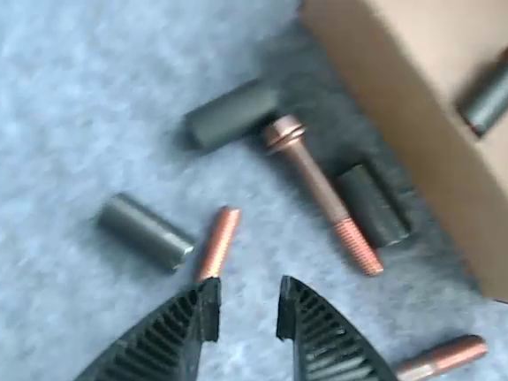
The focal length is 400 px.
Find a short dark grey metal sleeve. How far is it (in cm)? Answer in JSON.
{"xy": [146, 232], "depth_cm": 14.5}
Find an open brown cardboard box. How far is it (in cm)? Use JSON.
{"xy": [401, 116], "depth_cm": 15.1}
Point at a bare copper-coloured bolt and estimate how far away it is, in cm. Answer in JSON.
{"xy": [217, 241], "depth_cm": 15.7}
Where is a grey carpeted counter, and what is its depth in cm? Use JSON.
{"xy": [66, 88], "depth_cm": 16.0}
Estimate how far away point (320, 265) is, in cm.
16.9
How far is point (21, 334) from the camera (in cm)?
15.3
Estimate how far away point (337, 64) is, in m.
0.169
